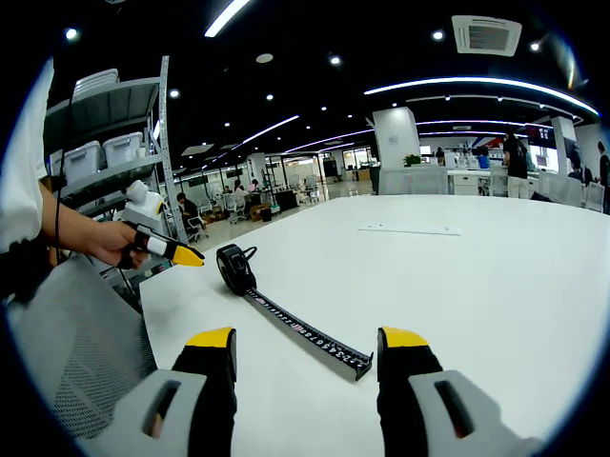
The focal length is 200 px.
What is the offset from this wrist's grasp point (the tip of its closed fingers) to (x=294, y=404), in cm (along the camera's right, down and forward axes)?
(-1.6, 9.1, 1.0)

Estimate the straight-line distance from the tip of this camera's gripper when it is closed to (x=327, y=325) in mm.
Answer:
127

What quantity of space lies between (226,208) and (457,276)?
5.471m

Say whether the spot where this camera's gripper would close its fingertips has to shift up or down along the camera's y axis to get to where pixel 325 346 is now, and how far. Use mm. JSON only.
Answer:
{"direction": "down", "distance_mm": 55}

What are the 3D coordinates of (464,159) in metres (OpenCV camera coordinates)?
(3.818, -1.865, 3.553)

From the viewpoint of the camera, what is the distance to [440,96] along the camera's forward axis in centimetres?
326.0

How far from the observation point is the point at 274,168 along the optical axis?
17.706 ft

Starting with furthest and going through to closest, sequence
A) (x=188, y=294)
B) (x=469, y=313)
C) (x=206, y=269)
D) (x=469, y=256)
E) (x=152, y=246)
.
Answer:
(x=206, y=269) → (x=188, y=294) → (x=469, y=256) → (x=152, y=246) → (x=469, y=313)

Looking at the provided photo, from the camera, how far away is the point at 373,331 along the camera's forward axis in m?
0.209

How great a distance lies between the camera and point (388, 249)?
1.352ft

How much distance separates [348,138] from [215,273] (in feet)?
18.617

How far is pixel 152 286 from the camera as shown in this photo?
431 millimetres

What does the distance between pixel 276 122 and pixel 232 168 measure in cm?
190.8

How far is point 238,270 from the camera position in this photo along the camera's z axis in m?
0.336

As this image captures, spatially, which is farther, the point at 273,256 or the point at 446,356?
the point at 273,256

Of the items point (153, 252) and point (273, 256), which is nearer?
point (153, 252)

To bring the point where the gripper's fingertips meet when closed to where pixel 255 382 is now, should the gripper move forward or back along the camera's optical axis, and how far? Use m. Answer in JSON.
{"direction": "forward", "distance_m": 0.038}

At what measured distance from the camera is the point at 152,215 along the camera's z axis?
0.278 meters

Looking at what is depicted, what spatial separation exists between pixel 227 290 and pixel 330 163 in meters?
5.409

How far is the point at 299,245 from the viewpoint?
551mm

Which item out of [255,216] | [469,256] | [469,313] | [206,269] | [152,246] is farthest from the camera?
[255,216]

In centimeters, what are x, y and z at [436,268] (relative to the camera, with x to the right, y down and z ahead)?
(22.2, 5.7, 29.7)

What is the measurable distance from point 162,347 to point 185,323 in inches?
2.64

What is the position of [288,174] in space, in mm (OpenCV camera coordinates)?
(-550, -1731, 5506)

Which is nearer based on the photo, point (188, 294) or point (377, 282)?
point (377, 282)

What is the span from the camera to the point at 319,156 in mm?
5281

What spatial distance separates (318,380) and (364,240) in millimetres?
381
